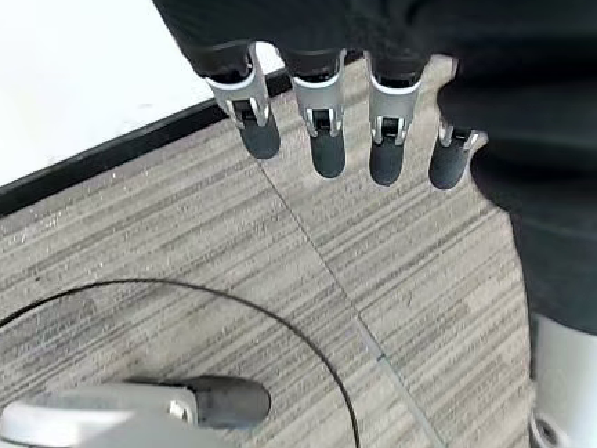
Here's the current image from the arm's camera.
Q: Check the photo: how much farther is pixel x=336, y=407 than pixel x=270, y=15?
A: 50.6 cm more distance.
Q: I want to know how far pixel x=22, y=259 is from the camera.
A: Looks like 56.4 cm.
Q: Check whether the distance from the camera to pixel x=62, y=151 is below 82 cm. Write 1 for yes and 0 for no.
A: 1
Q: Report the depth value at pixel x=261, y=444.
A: 55.3 cm, roughly.
